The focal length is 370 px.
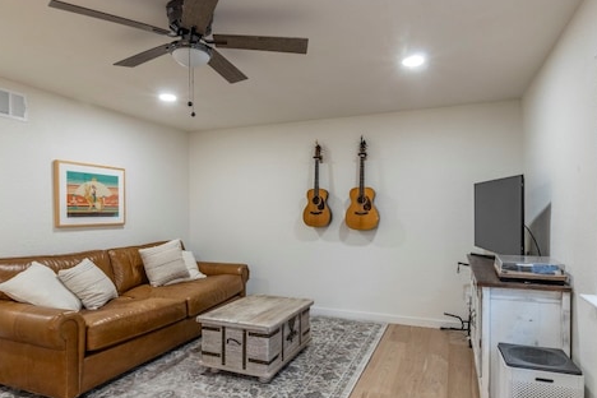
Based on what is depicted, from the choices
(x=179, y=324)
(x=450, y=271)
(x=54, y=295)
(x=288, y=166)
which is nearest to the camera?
(x=54, y=295)

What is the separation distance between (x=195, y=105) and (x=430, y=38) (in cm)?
234

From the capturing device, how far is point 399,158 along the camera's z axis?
12.9 feet

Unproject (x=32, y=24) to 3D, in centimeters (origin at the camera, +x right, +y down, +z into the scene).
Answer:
(-150, -98, 213)

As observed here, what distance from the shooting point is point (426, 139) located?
3.84 metres

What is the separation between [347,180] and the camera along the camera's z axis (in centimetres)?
414

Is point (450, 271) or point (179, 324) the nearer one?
point (179, 324)

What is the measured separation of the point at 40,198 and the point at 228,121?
2072 millimetres

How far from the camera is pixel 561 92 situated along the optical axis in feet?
7.15

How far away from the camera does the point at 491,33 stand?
87.8 inches

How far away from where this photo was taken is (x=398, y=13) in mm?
1997

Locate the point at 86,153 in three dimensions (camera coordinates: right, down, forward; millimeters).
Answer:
(-2091, -440, 3645)

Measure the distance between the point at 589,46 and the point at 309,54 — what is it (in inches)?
59.6

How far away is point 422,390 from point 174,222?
349 cm

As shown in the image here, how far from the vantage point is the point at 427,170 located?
383 centimetres

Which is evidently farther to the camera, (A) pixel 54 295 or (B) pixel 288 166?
(B) pixel 288 166

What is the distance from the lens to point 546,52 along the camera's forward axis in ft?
8.12

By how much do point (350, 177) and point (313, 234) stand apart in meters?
0.78

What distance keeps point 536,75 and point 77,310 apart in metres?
3.86

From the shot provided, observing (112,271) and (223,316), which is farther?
(112,271)

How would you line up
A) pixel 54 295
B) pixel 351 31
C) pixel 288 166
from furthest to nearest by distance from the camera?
pixel 288 166
pixel 54 295
pixel 351 31

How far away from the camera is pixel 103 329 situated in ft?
7.92

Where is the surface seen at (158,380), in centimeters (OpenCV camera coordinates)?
(-100, 131, 258)
